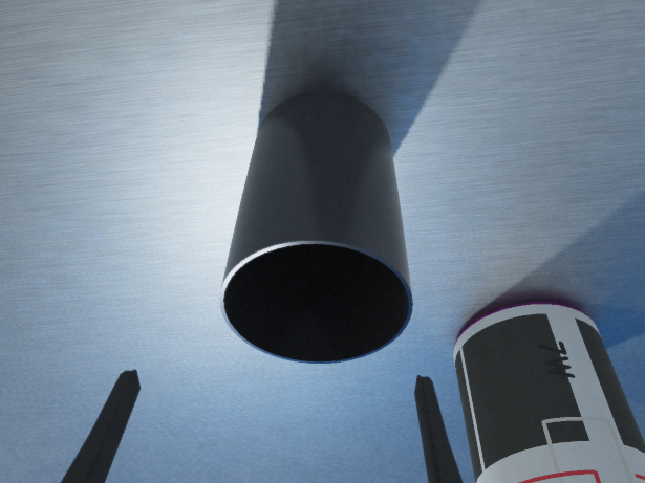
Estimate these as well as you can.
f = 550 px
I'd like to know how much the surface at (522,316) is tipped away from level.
approximately 90°

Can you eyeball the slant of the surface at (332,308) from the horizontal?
approximately 89°

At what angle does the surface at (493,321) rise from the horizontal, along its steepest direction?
approximately 90°

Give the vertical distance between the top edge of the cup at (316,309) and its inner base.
approximately 2.8 inches

